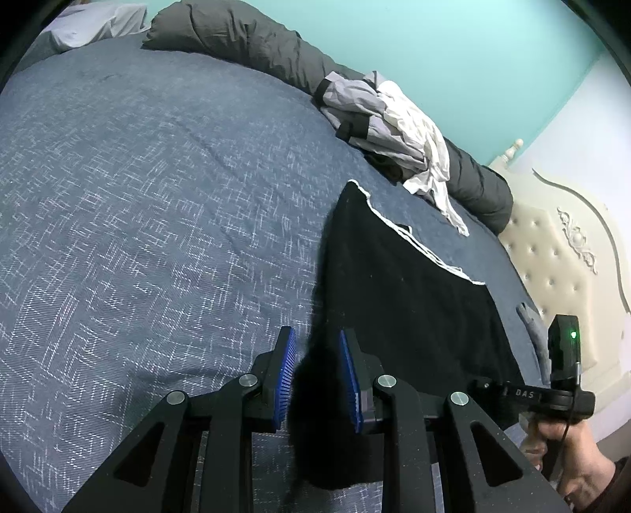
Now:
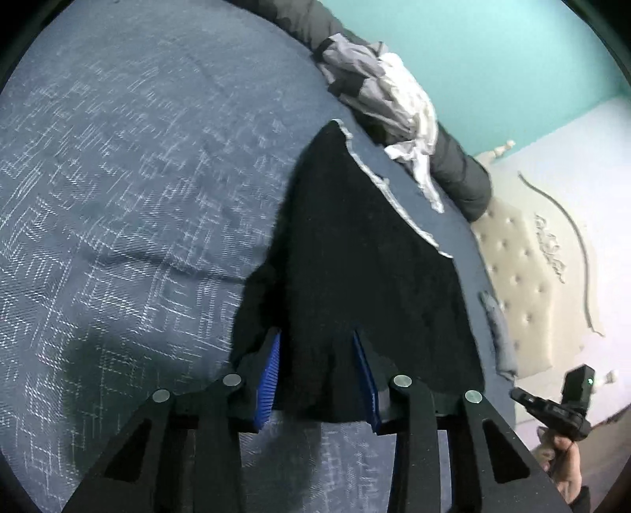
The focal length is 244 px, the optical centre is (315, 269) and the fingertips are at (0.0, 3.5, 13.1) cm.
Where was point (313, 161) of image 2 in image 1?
[338, 231]
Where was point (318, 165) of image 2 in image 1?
[344, 234]
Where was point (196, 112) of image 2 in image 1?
[214, 207]
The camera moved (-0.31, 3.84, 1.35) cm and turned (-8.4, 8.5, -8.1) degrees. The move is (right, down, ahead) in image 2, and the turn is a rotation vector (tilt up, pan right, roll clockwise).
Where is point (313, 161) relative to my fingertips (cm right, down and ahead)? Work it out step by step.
Same point in image 1: (338, 231)
Lens distortion: too large to triangulate
Depth by eye ≈ 22.3 cm
Right of the camera ≈ -0.2 cm
Down from the camera ≈ -10.5 cm
Offset = (right, down, depth) - fingertips = (-0.2, -10.5, 22.3) - (0.0, 3.5, 13.1) = (-0.2, -14.0, 9.2) cm
Between the fingers? no
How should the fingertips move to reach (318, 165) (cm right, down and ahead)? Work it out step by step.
Same point in image 1: (344, 234)
Lens distortion: too large to triangulate
Depth by eye ≈ 21.9 cm
Right of the camera ≈ 0.2 cm
Down from the camera ≈ -10.0 cm
Offset = (right, down, depth) - fingertips = (0.2, -10.0, 21.9) - (0.0, 3.5, 13.1) = (0.2, -13.5, 8.8) cm
Between the fingers? no
